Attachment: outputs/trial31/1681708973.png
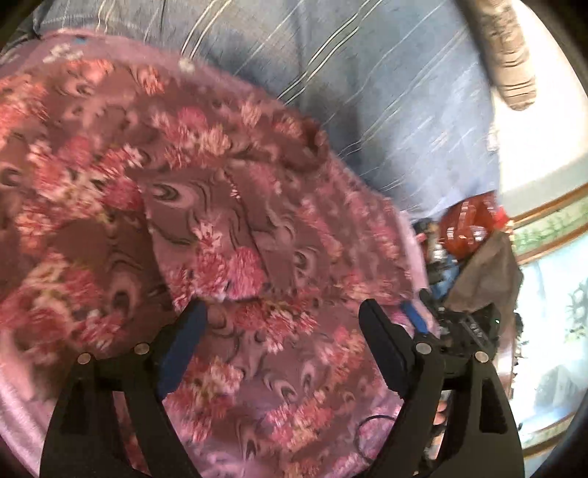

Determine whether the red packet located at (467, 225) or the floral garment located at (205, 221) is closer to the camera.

floral garment

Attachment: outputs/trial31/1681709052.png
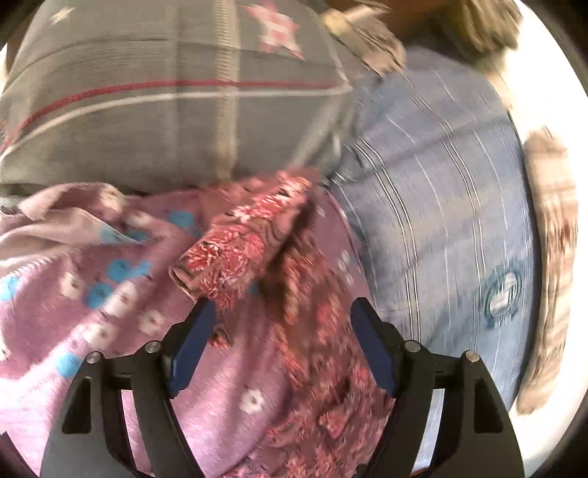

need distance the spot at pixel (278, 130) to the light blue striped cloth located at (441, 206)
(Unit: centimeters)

30.6

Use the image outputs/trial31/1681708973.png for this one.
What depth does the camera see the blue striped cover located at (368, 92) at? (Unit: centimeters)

27.3

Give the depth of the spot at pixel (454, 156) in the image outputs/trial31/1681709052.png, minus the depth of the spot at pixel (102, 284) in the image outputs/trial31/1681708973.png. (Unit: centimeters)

21.3

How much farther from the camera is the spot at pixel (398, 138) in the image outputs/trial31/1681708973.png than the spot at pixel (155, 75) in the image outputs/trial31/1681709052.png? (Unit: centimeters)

25.4

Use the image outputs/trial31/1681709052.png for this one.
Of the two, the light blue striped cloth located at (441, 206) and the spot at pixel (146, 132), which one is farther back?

light blue striped cloth located at (441, 206)

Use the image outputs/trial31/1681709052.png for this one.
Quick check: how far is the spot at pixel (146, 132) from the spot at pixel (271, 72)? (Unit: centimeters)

12.9

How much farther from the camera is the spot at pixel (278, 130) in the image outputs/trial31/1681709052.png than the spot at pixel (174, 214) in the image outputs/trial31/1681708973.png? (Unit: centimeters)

9.1

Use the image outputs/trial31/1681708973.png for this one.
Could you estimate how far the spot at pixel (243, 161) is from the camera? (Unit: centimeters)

17.4

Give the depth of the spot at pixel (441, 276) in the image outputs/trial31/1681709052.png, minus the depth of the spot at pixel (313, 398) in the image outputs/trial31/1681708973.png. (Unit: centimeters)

18.2

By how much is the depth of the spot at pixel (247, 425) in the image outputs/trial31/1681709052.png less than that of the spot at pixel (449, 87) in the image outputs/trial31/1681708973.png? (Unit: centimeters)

11.3

